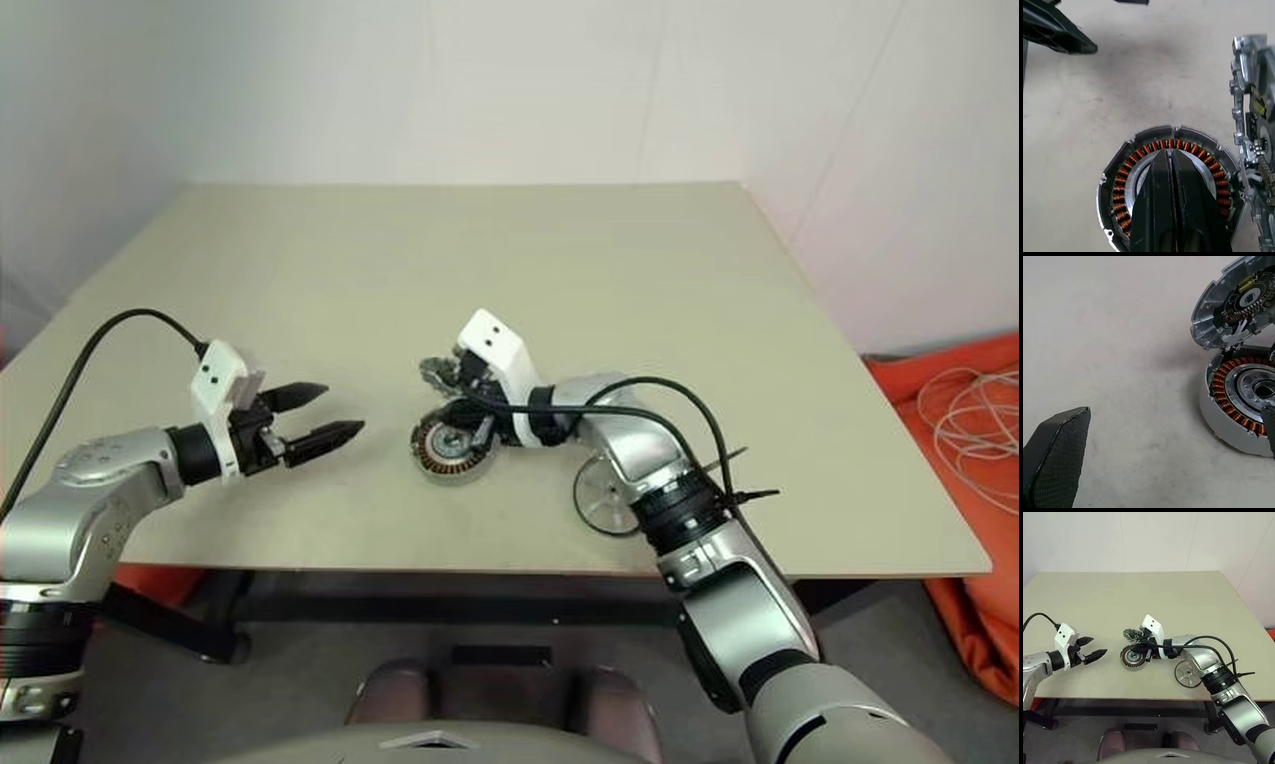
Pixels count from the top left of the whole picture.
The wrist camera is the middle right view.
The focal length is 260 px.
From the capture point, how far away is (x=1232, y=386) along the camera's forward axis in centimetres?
15.8

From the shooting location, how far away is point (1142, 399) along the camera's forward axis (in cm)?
18.9

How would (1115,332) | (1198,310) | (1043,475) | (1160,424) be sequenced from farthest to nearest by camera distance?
(1115,332) → (1160,424) → (1198,310) → (1043,475)

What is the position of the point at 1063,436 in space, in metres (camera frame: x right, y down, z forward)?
(-0.025, 0.016, 0.074)

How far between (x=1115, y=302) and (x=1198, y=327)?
0.502ft

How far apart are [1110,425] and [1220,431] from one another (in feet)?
0.232

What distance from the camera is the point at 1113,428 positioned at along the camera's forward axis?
17.1 cm

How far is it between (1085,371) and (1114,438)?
0.214ft

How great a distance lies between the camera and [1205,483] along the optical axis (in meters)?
0.150

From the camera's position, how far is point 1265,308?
0.157 metres

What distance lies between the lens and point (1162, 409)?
18.4cm

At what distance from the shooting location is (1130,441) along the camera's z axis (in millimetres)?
166

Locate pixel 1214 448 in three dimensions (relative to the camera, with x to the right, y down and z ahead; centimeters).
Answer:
(4.3, 4.3, 16.6)

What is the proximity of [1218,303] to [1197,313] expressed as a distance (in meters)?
0.012

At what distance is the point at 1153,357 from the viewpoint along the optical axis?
0.720ft

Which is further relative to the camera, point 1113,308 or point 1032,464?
point 1113,308

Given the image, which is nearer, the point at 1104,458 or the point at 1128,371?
the point at 1104,458
